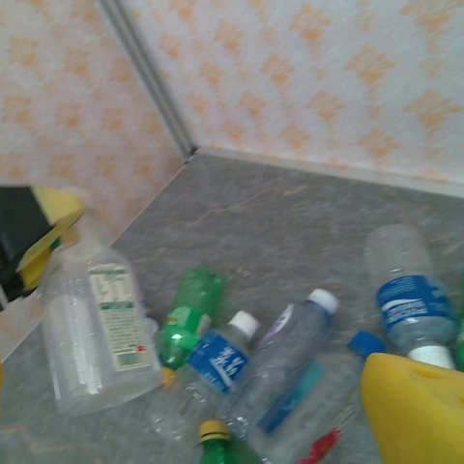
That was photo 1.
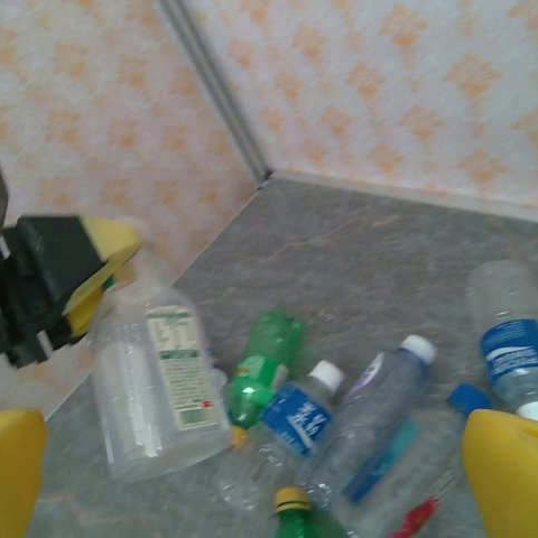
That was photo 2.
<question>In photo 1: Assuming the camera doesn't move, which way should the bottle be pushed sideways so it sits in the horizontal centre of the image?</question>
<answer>right</answer>
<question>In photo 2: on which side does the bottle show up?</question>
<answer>left</answer>
